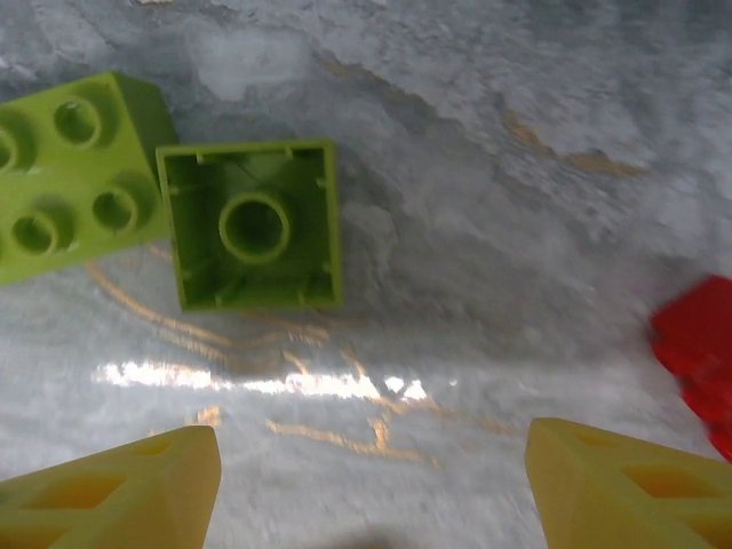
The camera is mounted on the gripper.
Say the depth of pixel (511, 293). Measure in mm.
111 mm.
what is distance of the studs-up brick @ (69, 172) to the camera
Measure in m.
0.084 m.
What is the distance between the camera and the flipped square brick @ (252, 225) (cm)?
10.2 cm.
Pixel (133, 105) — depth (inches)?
3.3 in.
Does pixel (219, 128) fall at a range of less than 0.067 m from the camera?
No.
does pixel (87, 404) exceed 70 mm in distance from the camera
Yes.
